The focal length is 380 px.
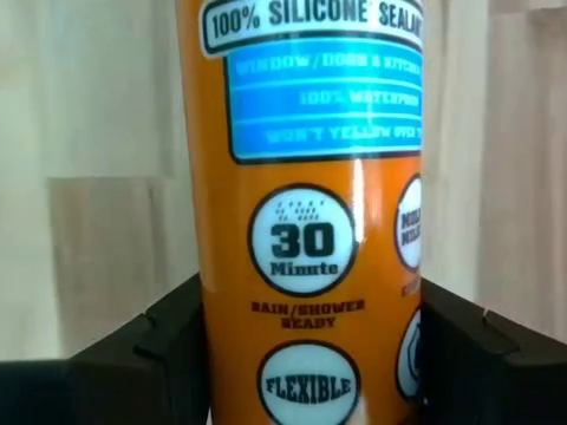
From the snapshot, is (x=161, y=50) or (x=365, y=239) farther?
(x=161, y=50)

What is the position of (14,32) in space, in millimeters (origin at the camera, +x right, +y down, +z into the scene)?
(-78, -52, 106)

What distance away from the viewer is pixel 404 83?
63 mm

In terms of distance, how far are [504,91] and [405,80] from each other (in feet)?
0.137

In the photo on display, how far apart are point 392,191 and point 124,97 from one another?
79mm

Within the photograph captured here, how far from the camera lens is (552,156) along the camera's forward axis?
90 millimetres

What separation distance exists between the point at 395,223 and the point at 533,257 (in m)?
0.052

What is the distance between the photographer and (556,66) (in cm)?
8.8

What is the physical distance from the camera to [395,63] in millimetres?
61

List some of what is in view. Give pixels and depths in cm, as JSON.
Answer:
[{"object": "orange sealant tube", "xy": [306, 202], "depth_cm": 6.0}]

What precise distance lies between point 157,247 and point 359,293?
0.217ft

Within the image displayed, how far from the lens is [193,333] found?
70mm

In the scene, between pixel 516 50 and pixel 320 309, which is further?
pixel 516 50

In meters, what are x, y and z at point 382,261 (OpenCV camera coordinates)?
(0.016, 0.008, 0.063)

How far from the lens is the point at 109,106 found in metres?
0.104

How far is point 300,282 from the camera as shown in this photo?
0.061 metres

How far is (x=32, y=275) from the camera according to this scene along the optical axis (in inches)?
4.50

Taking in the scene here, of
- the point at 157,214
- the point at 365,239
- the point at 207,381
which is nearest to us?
the point at 365,239
